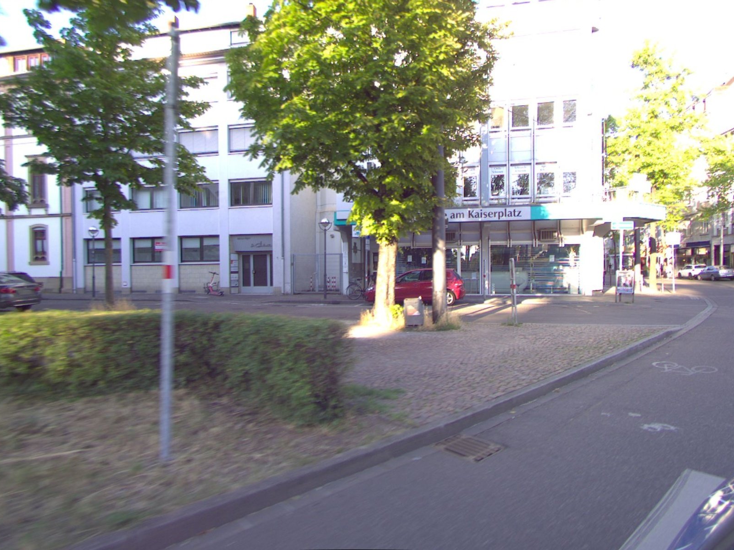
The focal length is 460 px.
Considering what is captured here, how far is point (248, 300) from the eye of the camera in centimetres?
2152

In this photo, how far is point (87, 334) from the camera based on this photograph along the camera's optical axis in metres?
4.67

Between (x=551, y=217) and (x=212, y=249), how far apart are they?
20.9 meters

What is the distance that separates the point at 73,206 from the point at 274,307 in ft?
57.0

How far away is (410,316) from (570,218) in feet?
48.2

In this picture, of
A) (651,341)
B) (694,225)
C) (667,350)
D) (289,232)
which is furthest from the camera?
(694,225)

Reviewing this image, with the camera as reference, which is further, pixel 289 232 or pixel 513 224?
pixel 289 232

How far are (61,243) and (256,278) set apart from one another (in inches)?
486

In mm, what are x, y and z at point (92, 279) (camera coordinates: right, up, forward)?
(-16280, -240, 26672)

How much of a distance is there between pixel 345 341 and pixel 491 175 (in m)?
19.8

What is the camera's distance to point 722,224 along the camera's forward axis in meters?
53.1

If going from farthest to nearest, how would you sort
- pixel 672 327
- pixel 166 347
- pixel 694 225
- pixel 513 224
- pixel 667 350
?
pixel 694 225, pixel 513 224, pixel 672 327, pixel 667 350, pixel 166 347

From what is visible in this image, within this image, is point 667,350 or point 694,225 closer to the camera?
point 667,350

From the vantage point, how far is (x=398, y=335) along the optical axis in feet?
32.2

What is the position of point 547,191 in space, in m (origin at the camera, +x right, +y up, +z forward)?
(10.32, 4.60, 26.31)

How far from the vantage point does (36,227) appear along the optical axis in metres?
27.3

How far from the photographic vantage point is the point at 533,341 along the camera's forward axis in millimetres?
9082

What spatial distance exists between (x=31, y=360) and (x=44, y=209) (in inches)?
1102

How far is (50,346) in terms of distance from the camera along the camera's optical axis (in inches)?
185

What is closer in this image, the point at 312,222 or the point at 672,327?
the point at 672,327

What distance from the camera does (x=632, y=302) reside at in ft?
56.8

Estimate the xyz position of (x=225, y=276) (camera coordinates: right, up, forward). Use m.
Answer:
(-7.85, -0.09, 24.98)

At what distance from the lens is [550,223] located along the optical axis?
22.2m
